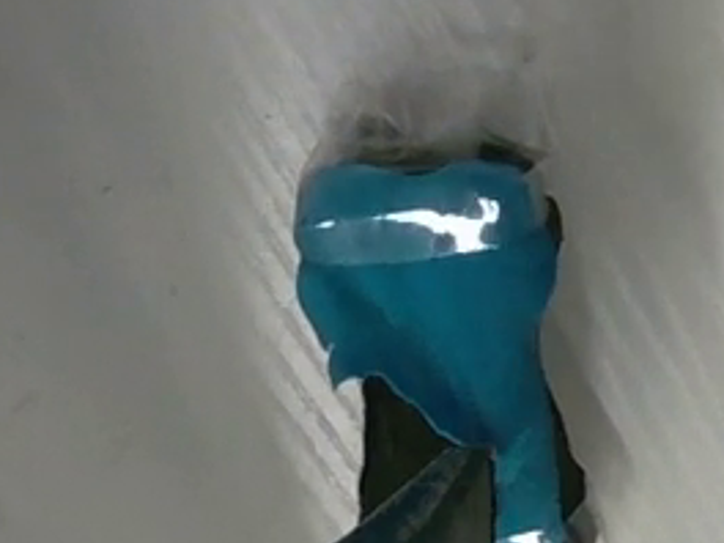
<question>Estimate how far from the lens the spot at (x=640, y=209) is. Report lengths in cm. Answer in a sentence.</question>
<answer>The range from the camera to the spot at (x=640, y=209) is 17.5 cm.</answer>
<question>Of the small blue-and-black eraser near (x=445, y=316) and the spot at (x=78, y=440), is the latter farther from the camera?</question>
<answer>yes</answer>
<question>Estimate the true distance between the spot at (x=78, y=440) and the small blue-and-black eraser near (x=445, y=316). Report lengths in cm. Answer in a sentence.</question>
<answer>The straight-line distance between the spot at (x=78, y=440) and the small blue-and-black eraser near (x=445, y=316) is 7.3 cm.</answer>
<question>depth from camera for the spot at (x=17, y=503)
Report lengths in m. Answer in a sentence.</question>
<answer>From where the picture was taken, the spot at (x=17, y=503) is about 0.209 m away.</answer>
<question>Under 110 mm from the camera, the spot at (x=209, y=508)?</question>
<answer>no</answer>
